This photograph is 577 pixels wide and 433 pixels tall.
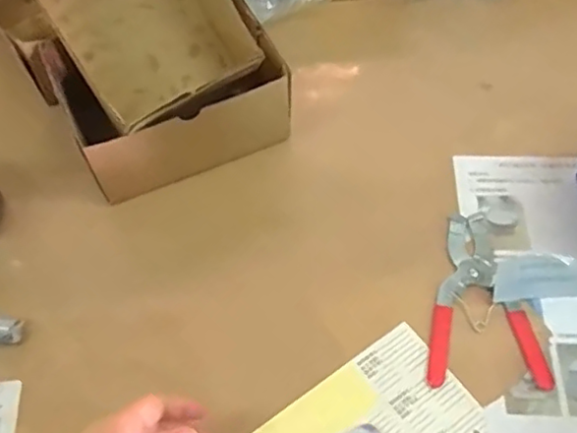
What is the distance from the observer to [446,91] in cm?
66.7

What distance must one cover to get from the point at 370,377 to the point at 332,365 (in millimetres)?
32

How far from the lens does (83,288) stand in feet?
1.85

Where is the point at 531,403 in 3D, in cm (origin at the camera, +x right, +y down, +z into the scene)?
(19.2, 14.8, 50.0)

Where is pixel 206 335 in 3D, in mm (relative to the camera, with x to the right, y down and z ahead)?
(-72, 104, 546)

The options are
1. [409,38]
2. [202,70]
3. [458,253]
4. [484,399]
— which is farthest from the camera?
[409,38]

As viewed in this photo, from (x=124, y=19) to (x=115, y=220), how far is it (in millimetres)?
204

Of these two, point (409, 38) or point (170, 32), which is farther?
point (409, 38)

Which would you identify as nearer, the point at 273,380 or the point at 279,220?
the point at 273,380

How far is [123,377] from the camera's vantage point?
528 mm

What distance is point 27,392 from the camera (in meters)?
0.52

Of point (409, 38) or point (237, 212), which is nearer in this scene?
point (237, 212)

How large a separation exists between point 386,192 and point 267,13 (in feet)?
0.82

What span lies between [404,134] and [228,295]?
24.5cm

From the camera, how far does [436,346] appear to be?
51.8cm

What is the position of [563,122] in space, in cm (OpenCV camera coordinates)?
(27.9, -9.5, 64.4)

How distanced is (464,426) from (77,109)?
0.46m

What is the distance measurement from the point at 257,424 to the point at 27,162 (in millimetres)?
362

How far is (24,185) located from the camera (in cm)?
61.9

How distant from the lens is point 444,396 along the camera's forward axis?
0.50 m

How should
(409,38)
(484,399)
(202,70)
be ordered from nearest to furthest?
(484,399) → (202,70) → (409,38)

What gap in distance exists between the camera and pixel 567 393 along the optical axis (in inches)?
19.84

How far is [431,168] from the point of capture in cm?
62.4
